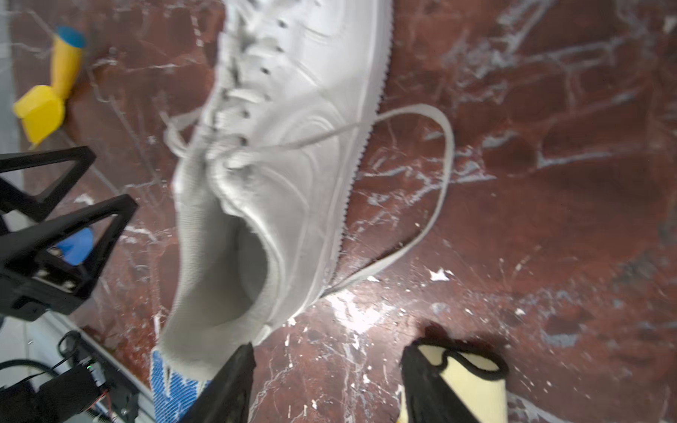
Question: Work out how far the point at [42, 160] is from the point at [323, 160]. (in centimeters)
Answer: about 25.4 cm

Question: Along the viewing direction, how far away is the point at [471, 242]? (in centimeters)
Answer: about 17.8 cm

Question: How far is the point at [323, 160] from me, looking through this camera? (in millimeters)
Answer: about 147 mm

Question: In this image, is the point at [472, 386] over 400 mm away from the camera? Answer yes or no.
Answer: no

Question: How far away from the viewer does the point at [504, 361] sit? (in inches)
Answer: about 6.8 in

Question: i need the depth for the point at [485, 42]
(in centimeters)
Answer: about 16.0 cm

